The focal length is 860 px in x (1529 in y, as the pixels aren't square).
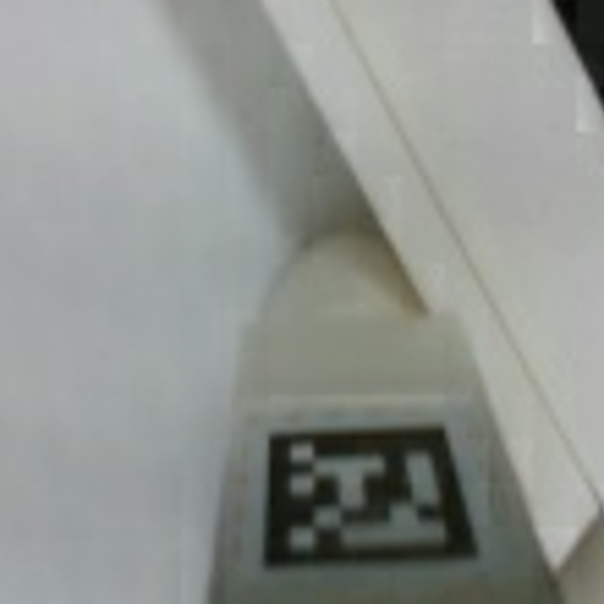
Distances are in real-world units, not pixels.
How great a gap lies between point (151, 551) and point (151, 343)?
0.86 inches

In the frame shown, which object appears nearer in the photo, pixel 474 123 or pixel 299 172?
pixel 474 123

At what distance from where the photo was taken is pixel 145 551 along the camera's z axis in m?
0.155

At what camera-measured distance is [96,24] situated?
0.141 m

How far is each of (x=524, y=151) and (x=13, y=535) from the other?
0.316 ft

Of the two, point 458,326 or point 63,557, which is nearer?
point 458,326

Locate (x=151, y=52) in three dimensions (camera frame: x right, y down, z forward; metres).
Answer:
(-0.024, -0.023, 0.142)

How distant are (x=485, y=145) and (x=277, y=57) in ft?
0.129

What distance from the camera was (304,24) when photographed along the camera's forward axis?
0.115 meters

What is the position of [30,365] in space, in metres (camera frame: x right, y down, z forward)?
(-0.047, 0.006, 0.150)

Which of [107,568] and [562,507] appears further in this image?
[107,568]

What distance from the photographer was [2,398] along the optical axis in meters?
0.151

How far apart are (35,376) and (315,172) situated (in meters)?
0.052

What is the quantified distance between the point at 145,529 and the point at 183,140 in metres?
0.040

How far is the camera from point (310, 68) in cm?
11.6

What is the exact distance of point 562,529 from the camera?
0.125m

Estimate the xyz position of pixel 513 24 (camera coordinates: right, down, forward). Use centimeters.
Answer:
(2.8, -2.0, 11.3)

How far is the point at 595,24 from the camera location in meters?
0.140

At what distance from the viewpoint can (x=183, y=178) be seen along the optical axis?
0.145 m

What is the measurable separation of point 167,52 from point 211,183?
14mm

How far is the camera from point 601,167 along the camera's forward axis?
4.57 inches
